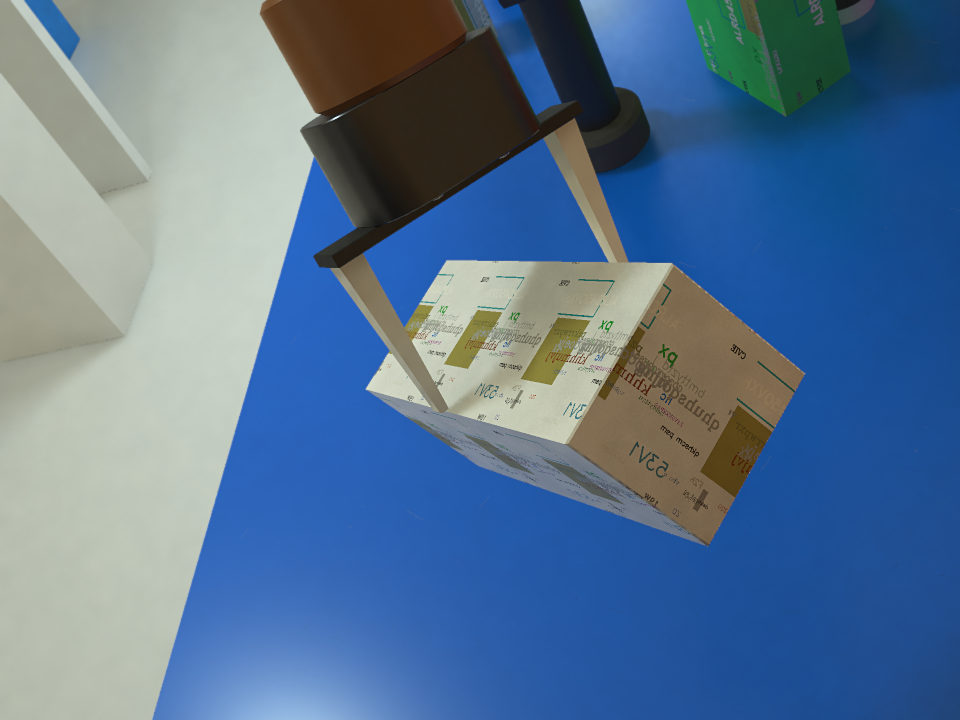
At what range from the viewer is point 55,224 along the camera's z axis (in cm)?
245.3

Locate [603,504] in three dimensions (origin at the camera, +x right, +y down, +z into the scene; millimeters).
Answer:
(51, 60, 537)

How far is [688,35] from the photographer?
1156 millimetres

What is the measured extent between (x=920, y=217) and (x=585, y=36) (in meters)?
0.290

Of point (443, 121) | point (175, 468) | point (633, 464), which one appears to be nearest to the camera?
point (633, 464)

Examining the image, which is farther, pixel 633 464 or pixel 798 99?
pixel 798 99

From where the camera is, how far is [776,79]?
1.008 metres

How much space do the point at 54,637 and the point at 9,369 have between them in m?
0.759

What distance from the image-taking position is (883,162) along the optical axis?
96.2 centimetres

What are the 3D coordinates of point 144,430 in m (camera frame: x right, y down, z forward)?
(-0.622, 0.131, 2.386)

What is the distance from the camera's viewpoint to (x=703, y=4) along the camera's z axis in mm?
1039

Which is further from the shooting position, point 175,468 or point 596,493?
point 175,468

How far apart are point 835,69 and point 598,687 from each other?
54.5cm

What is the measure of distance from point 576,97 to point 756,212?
17.6 centimetres

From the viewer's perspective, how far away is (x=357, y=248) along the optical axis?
50.9 centimetres

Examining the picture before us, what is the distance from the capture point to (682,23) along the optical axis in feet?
3.842

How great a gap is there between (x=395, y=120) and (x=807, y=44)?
606mm

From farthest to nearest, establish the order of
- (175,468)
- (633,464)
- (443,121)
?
1. (175,468)
2. (443,121)
3. (633,464)

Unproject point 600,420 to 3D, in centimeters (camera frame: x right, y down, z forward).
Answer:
(4.3, 2.2, 45.8)

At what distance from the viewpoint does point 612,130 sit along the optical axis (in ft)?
3.455

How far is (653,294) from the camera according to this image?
464 millimetres

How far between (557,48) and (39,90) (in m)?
2.072
